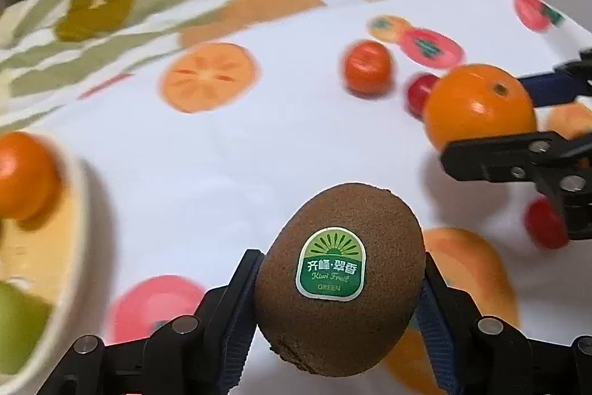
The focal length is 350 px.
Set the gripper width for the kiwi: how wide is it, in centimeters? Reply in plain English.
I'd estimate 4.5 centimetres.
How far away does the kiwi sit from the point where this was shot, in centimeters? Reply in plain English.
About 8.6 centimetres.
